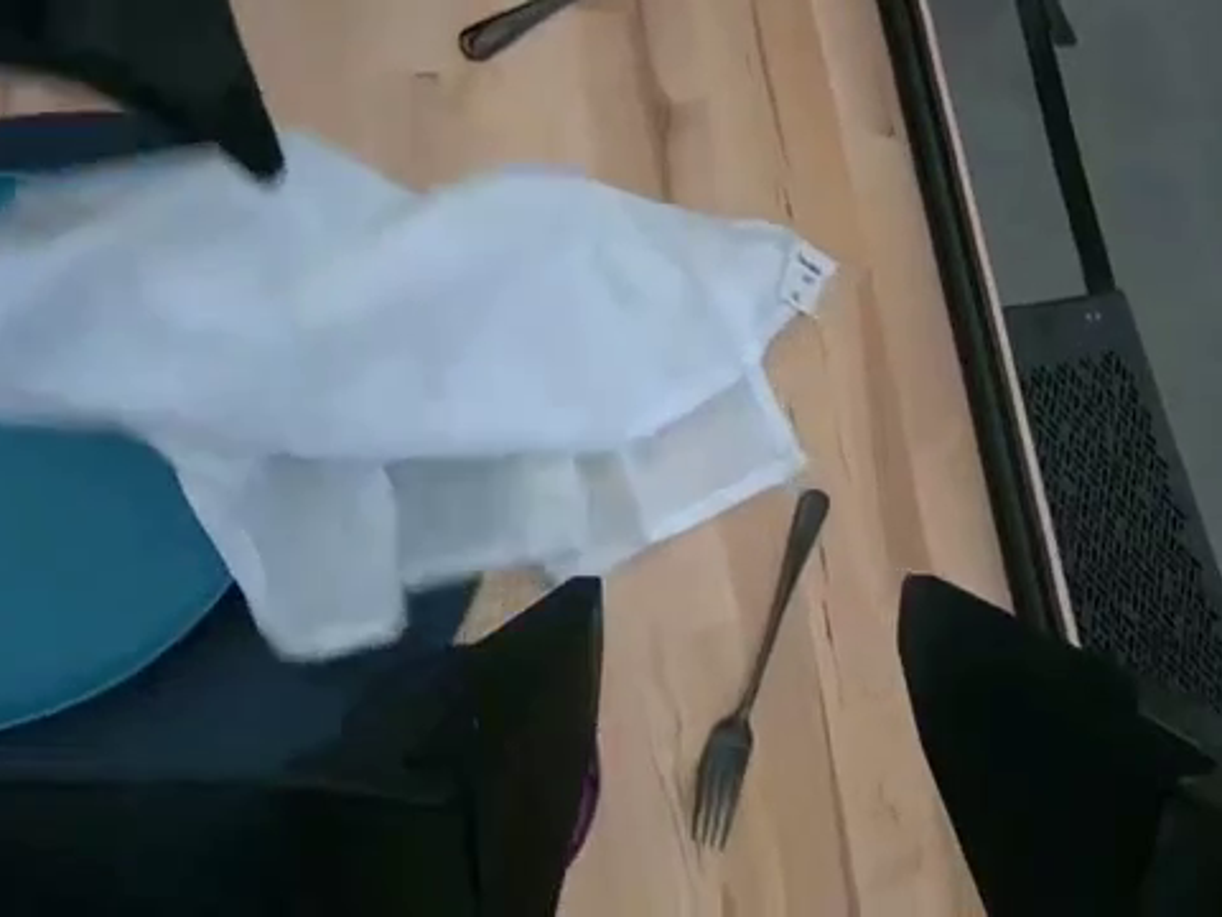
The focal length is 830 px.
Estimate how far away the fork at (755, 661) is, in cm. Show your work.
Actual size ≈ 20.7 cm
Endpoints: (700, 842), (809, 489)
Size in pixels = √((809 − 700)² + (842 − 489)²) = 369 px
Distance from the camera = focal length × actual size / size in pixels = 830 × 20.7 / 369 = 46.6 cm
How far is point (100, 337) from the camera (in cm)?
35.7
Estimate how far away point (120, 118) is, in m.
0.44
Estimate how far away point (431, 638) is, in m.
0.42
